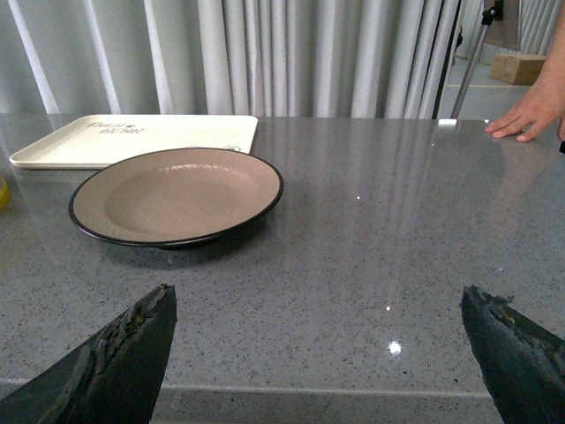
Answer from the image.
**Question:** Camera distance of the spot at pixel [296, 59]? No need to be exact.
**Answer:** Roughly 74 cm

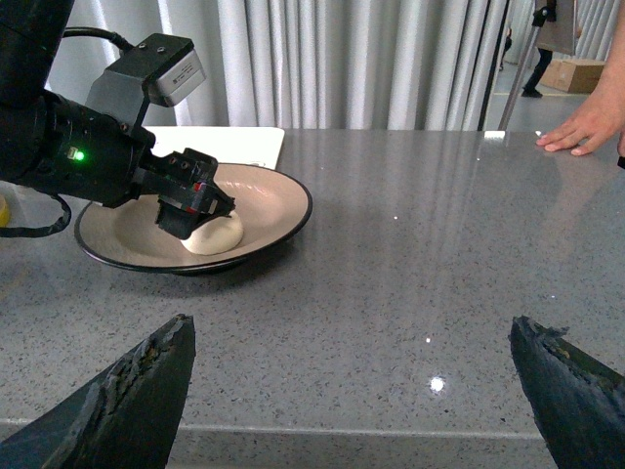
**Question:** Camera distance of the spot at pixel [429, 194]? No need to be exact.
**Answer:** Roughly 52 cm

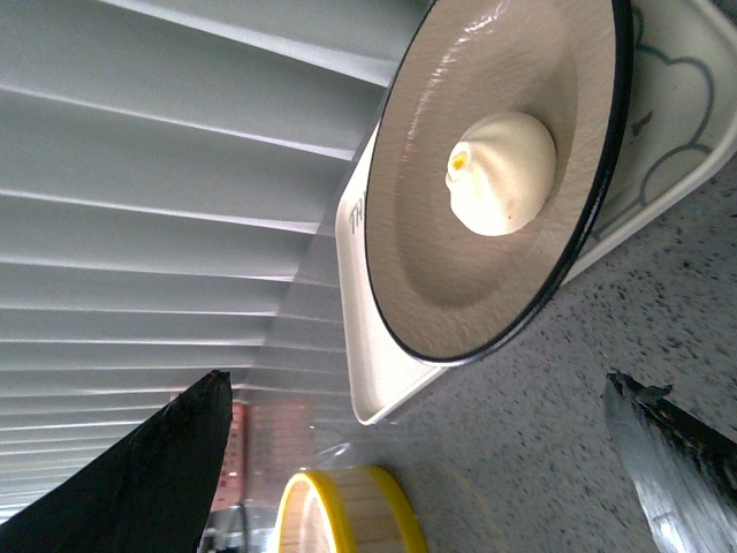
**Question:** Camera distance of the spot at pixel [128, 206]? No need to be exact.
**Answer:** Roughly 56 cm

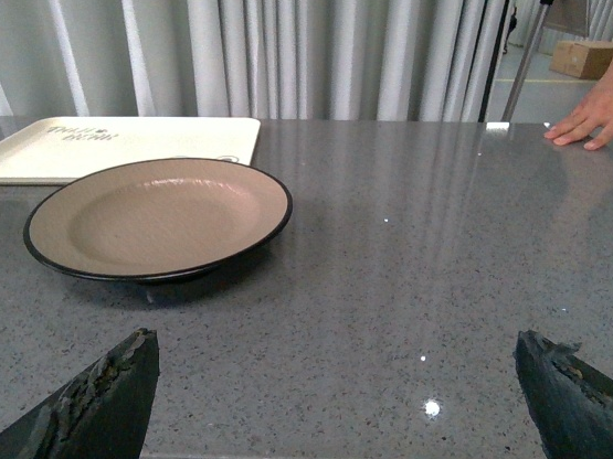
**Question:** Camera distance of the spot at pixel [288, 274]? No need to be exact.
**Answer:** Roughly 38 cm

